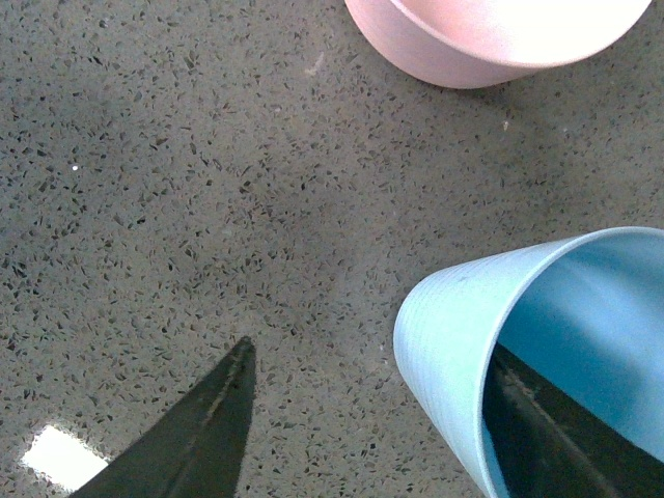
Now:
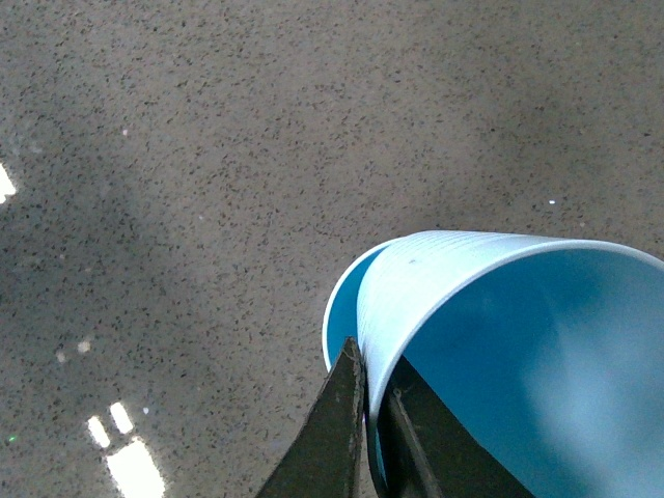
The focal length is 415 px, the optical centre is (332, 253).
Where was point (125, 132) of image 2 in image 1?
out of view
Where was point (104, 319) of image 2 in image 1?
out of view
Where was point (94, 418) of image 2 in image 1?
out of view
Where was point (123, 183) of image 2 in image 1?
out of view
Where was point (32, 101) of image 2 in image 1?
out of view
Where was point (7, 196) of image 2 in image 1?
out of view
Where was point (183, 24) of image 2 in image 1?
out of view
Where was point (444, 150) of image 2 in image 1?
out of view
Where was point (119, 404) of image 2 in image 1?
out of view
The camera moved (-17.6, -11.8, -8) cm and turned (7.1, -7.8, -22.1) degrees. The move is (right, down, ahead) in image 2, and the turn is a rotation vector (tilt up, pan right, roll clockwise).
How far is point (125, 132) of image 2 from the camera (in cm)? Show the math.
Match in image 1: out of view, so can't triangulate
Depth by eye: about 23.5 cm
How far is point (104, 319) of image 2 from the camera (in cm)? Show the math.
Match in image 1: out of view, so can't triangulate
Depth by eye: about 22.4 cm
